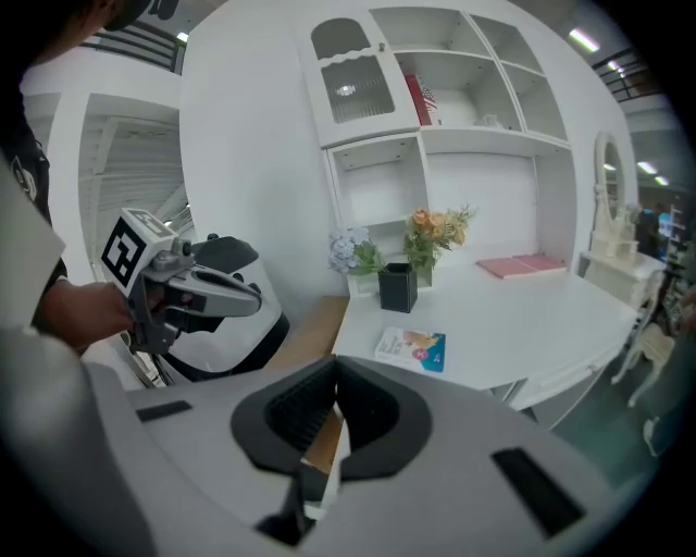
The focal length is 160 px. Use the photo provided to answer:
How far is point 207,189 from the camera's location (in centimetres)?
80.6

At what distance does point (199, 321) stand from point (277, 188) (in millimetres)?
754

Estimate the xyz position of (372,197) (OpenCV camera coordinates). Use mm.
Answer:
(127, -350, 665)

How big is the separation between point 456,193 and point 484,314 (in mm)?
541

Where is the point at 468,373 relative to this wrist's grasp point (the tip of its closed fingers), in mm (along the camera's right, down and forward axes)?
(233, 120, 123)

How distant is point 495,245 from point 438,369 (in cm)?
72.8

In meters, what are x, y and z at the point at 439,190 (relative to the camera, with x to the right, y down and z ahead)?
(0.419, -0.377, 0.603)

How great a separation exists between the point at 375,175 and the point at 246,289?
0.69m

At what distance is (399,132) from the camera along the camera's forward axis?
37.1 cm

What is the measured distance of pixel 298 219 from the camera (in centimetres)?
75.7

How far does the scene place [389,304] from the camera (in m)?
0.46

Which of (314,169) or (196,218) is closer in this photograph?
(314,169)

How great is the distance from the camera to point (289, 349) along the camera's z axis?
0.50 meters

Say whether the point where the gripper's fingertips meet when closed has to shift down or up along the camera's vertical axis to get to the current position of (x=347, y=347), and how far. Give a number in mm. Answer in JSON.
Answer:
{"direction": "down", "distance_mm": 110}

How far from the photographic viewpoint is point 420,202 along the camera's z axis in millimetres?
503

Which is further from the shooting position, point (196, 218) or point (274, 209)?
point (196, 218)

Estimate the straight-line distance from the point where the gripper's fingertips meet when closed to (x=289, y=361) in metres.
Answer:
0.43

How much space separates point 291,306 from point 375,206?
2.365 ft

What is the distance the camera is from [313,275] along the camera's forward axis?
2.793 feet

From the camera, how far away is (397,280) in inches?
16.41

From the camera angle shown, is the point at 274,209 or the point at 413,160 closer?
the point at 413,160

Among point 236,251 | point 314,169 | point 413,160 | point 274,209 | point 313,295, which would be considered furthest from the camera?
point 313,295

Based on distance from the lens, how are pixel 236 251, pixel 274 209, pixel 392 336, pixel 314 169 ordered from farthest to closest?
pixel 274 209 → pixel 314 169 → pixel 236 251 → pixel 392 336

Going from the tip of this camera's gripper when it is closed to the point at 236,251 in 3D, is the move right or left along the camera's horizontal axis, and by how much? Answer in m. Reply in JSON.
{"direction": "left", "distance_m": 0.401}

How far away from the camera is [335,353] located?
355 mm

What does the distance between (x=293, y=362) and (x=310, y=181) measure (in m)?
0.73

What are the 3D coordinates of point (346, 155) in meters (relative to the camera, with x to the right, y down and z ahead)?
(0.010, -0.407, 0.469)
